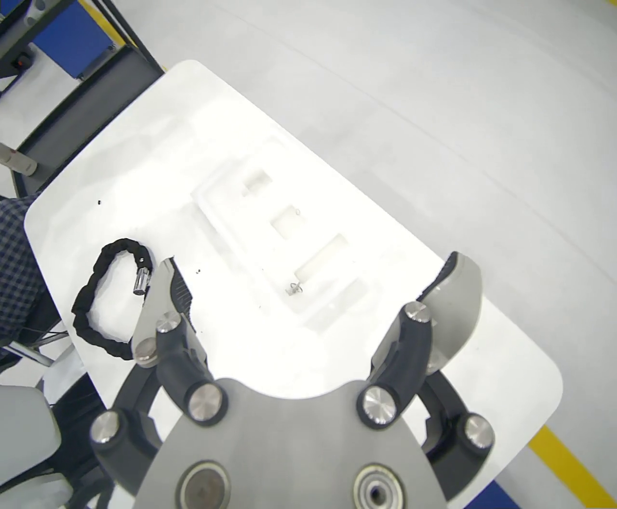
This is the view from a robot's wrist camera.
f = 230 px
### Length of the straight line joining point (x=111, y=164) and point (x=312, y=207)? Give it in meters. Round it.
Roughly 0.49 meters.

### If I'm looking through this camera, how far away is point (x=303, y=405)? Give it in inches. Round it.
2 inches or so.

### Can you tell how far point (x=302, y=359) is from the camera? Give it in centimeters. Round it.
Looks like 36 centimeters.

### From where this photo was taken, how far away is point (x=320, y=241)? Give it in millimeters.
Point (x=320, y=241) sits about 368 millimeters away.

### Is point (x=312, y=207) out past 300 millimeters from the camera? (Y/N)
Y

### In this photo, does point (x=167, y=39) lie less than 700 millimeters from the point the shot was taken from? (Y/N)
N

